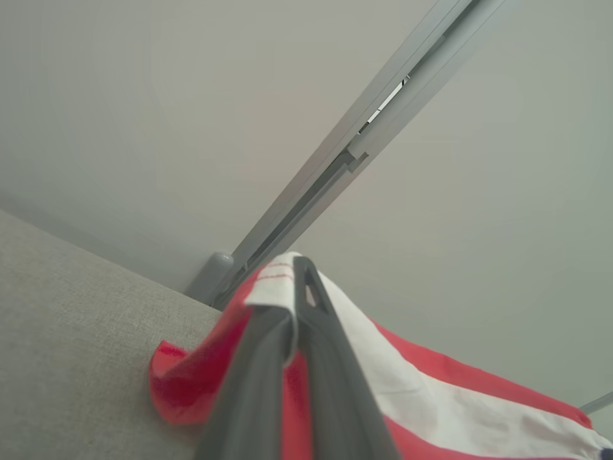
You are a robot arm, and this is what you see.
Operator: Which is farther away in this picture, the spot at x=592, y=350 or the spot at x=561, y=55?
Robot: the spot at x=592, y=350
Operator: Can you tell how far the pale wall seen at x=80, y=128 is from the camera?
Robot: 379mm
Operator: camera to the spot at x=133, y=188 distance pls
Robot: 431mm
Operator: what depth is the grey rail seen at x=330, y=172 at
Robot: 453mm
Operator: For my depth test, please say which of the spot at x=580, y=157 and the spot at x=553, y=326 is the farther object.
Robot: the spot at x=553, y=326
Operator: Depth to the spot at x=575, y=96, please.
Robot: 413mm
